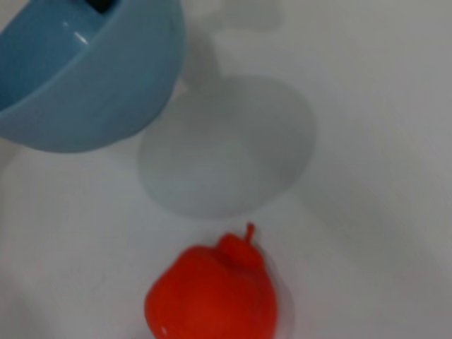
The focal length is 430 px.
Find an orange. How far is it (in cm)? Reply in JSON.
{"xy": [212, 296], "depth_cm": 24.2}
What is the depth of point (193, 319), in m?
0.238
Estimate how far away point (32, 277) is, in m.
0.342
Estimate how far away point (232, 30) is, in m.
0.436
